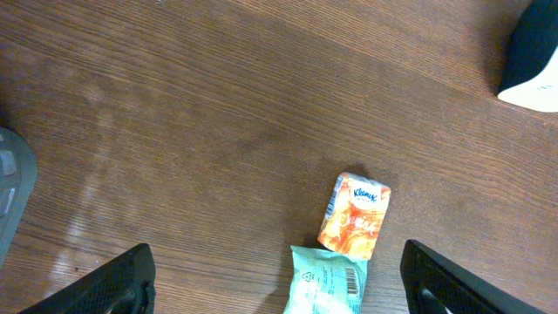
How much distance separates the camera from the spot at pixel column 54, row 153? 25.1 cm
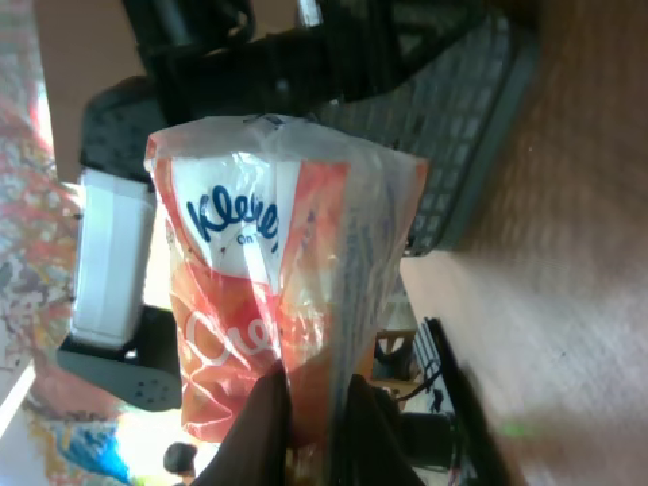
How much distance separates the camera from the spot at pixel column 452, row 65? 50.4 cm
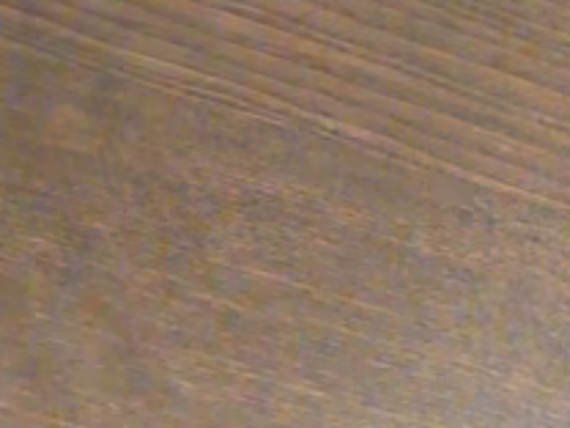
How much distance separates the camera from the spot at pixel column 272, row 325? 26.7 cm
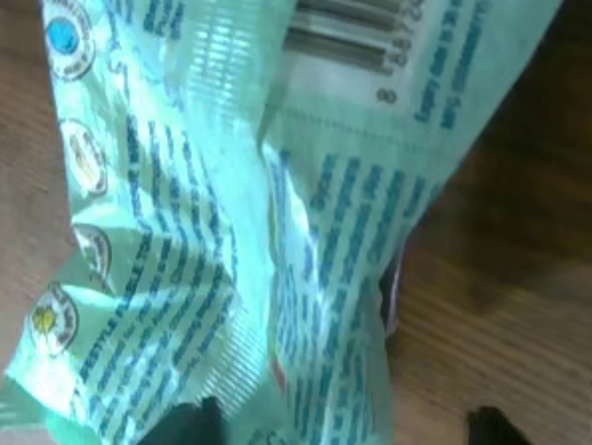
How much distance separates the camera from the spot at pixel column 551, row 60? 8.8 cm
